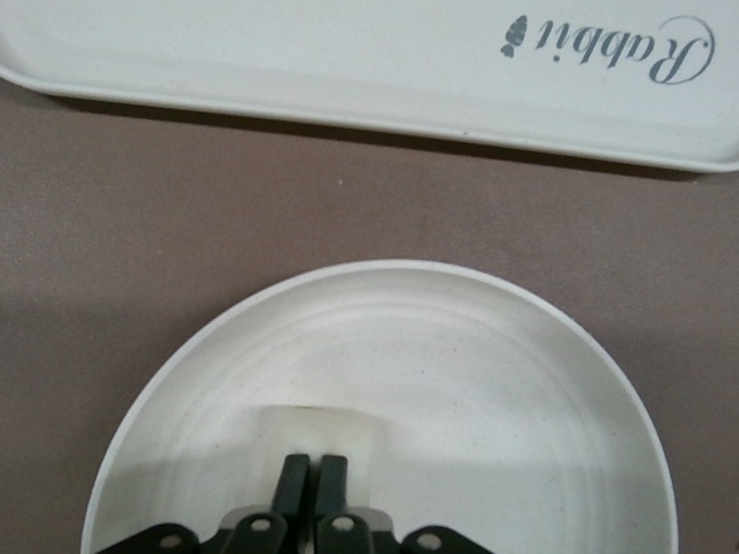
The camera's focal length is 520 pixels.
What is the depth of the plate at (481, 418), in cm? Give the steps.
True span: about 17.3 cm
Opposite edges: (142, 393), (664, 462)
Apparent span = sqrt((664 - 142)^2 + (462 - 393)^2) = 527 px
Depth = focal length * true span / apparent span = 520 * 17.3 / 527 = 17.1 cm
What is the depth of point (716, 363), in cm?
20.6
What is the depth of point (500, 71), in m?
0.192
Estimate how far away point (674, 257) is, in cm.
20.3
